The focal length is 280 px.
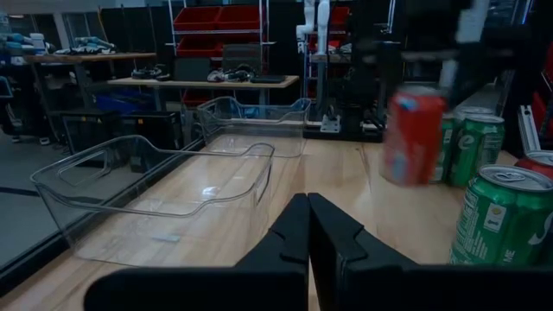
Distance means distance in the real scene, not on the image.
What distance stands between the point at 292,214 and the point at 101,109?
3431 mm

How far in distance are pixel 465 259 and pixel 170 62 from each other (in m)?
3.265

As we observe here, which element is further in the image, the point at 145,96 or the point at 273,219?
the point at 145,96

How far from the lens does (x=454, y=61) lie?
32.9 centimetres

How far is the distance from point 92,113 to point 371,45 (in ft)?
10.104

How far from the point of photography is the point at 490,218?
0.248 metres

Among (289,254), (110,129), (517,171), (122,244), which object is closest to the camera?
(289,254)

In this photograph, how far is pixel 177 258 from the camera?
33.8 centimetres

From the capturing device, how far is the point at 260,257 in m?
0.061

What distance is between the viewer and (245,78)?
2851 millimetres

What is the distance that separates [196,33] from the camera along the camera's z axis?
3.522 meters

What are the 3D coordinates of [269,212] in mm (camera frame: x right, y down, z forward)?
(-14, 82, 433)

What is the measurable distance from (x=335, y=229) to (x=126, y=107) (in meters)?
3.683

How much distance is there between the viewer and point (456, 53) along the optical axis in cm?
32.7

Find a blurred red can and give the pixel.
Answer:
(413,136)

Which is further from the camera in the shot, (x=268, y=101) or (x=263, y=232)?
(x=268, y=101)

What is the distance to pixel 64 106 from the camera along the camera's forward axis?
11.365ft

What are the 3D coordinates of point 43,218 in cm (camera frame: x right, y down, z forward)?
(-178.3, 44.9, 210.2)
